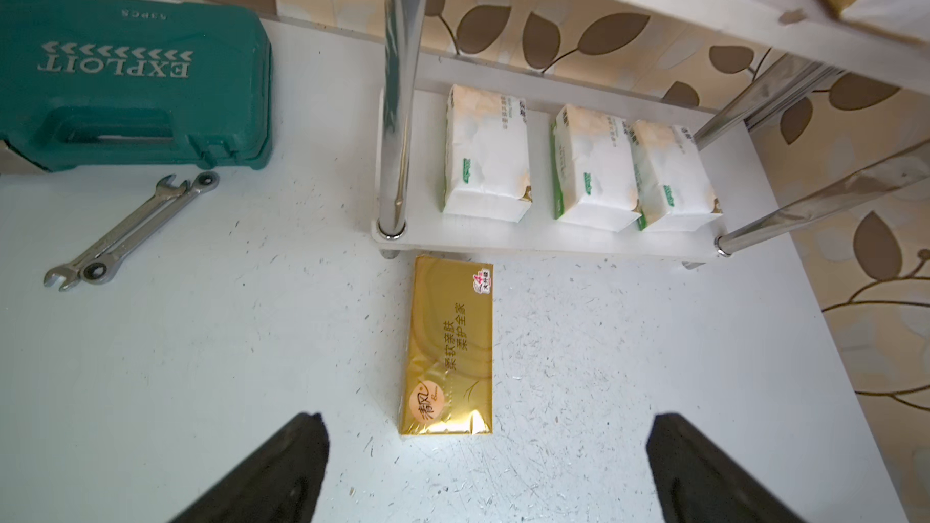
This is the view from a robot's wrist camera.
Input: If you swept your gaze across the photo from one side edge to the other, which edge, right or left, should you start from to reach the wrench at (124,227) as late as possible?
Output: right
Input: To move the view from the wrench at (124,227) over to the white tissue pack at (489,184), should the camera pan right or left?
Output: right
